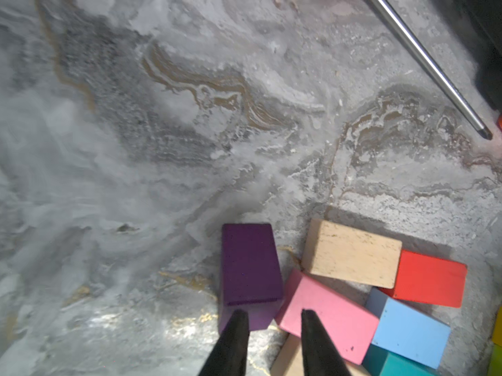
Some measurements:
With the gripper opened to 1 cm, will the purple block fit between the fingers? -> No.
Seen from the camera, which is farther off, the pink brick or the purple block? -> The pink brick lies farther out.
